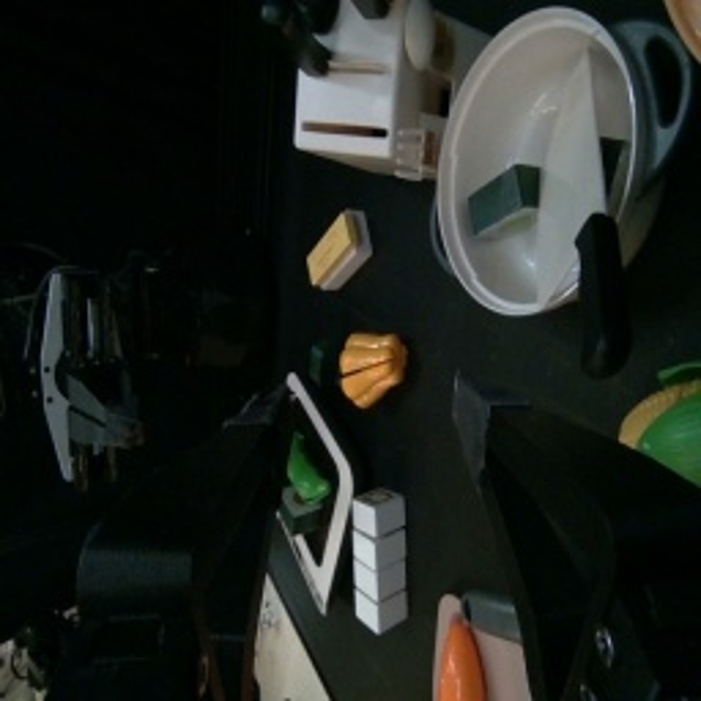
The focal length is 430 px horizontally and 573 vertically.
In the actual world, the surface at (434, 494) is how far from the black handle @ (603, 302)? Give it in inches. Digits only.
9.5

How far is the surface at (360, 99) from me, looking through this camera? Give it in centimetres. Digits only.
23.6

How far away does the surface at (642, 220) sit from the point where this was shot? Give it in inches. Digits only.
7.7

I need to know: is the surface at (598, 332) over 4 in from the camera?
Yep

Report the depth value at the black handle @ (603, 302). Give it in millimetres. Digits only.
153

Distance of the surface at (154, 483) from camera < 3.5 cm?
Nope

